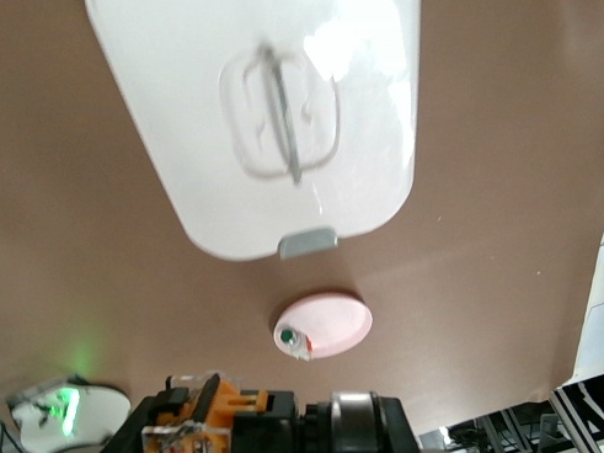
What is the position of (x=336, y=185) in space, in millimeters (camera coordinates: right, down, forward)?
(33, -40, 468)

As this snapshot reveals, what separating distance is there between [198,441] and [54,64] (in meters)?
0.493

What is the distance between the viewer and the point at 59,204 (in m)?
0.610

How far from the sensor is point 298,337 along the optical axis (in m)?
0.866

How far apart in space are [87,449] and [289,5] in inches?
32.39

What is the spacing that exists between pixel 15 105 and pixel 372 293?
1.958 ft

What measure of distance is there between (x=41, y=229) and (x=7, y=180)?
81 mm

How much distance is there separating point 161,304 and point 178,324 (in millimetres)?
62

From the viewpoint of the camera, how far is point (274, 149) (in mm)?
430

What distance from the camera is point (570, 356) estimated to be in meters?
1.147

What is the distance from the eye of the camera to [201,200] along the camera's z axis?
17.81 inches

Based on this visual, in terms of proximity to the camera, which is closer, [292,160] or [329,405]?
[329,405]

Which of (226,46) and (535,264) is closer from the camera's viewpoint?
(226,46)

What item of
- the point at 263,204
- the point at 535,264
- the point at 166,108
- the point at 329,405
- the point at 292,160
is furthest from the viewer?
the point at 535,264

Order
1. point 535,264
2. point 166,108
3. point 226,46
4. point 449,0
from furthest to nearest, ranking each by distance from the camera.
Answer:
point 535,264 > point 449,0 > point 166,108 > point 226,46

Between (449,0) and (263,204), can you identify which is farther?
(449,0)

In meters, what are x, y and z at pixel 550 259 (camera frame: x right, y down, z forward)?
(0.452, 0.059, 0.862)

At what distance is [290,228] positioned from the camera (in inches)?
19.59

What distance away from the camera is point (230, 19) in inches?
13.74

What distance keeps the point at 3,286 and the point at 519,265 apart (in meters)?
0.848

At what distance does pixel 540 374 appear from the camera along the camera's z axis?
46.87 inches

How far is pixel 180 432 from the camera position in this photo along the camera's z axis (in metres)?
0.121

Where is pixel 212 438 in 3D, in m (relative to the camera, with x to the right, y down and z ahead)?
(-0.023, 0.055, 0.121)
